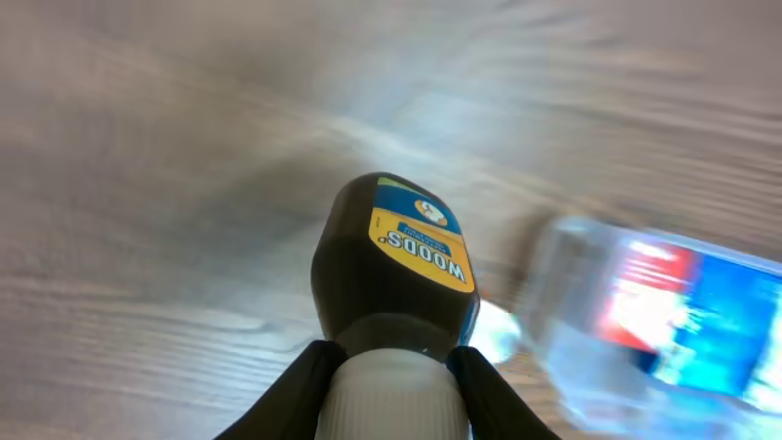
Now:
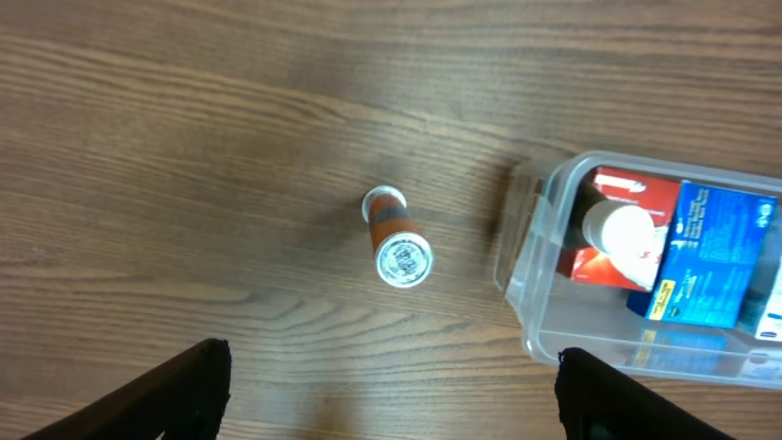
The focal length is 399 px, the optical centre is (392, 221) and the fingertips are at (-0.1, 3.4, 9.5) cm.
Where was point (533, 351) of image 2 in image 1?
[577, 419]
